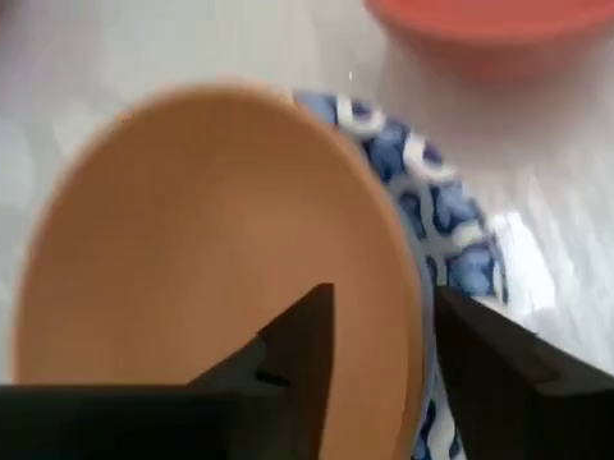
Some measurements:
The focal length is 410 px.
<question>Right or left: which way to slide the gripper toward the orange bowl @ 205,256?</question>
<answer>Left</answer>
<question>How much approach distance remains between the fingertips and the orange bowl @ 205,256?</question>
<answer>6.6cm</answer>
